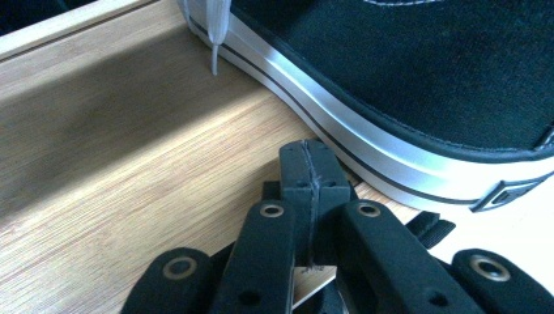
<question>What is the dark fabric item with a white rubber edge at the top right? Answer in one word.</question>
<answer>Shoe</answer>
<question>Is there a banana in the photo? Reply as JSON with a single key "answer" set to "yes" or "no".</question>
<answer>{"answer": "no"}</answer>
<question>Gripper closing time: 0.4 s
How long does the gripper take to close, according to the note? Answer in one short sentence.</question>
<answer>The gripper takes 0.4 s to close.</answer>
<question>Any idea how far point <252, 178> is from the black sneaker located at <418, 85>? Give it in mm. Answer in a sentence.</question>
<answer>It comes to 71 millimeters.</answer>
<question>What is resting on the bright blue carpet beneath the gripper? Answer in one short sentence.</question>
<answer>The surface beneath the gripper is light wood-grain, not bright blue carpet, and a shoe is resting on it.</answer>
